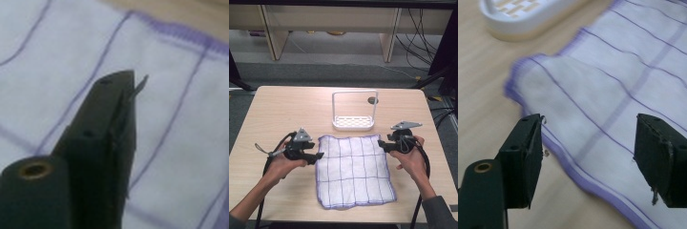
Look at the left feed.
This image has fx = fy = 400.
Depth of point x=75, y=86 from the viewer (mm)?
195mm
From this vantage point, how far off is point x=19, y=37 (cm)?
21.4cm
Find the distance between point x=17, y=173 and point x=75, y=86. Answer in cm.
12.6cm
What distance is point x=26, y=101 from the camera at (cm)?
19.6cm
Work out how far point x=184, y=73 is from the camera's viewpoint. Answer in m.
0.186m
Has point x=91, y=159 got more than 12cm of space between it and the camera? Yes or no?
no
